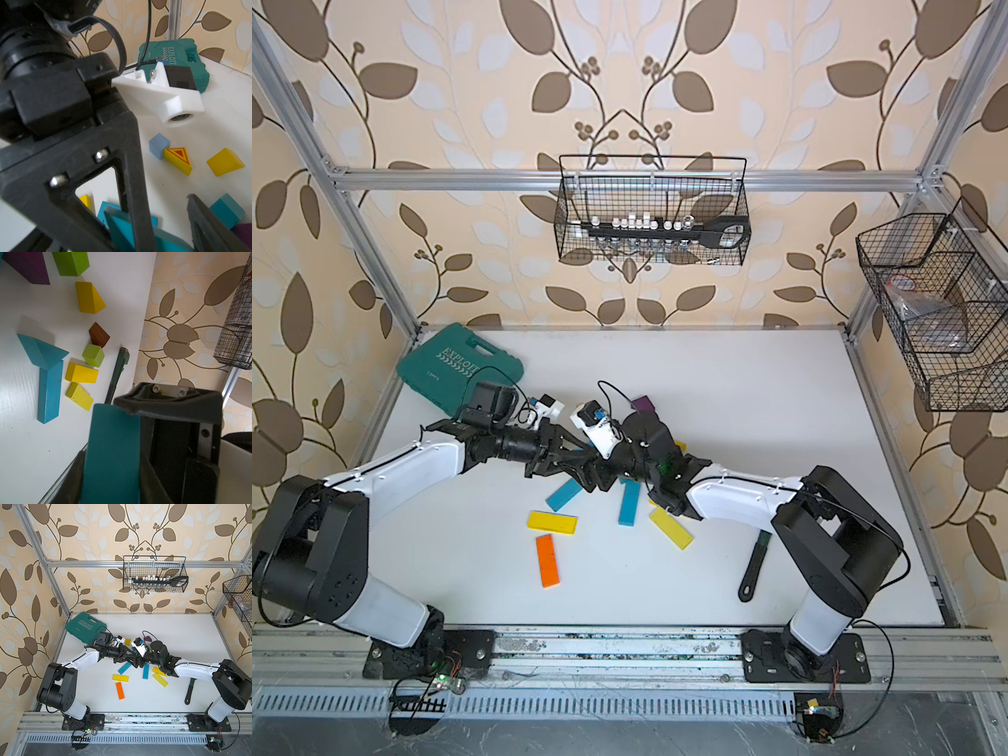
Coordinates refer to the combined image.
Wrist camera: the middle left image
Estimate how far from the lens the teal wedge at (43, 351) is. (in meters) Just the number. Answer: 0.149
Pixel (58, 384) is how far from the teal wedge at (43, 351)? (in meters) Just the number. Answer: 0.068
Given the brown block at (98, 334) and pixel (180, 264), return the one farther from the camera. Answer: pixel (180, 264)
i need the depth for pixel (93, 356)
(in meters) Just the number. Answer: 0.263
